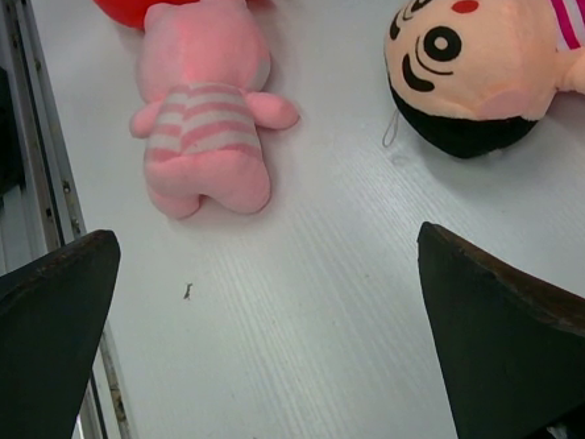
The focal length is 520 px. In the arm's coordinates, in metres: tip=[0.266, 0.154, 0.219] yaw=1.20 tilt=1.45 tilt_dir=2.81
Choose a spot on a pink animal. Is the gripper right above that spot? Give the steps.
Pink animal: pixel (204, 62)
Where the gripper would land: (399, 373)
Gap right in the picture ~ -0.105 m
Gap up in the picture ~ 0.219 m
Picture right, in the arm's axes = (cos(yaw), sin(yaw)) = (cos(1.20), sin(1.20)) = (0.362, 0.932)
Picture up, in the arm's axes = (-sin(yaw), cos(yaw)) = (-0.932, 0.362)
Move = gap right * picture right + gap up * picture up = -0.105 * (0.362, 0.932) + 0.219 * (-0.932, 0.362) = (-0.242, -0.019) m
Target = tip + move = (0.266, 0.154) + (-0.242, -0.019) = (0.024, 0.135) m
Distance to move = sqrt((-0.242)**2 + (-0.019)**2) = 0.243 m
Lined up (within 0.02 m)? 0.243 >= 0.02, so no
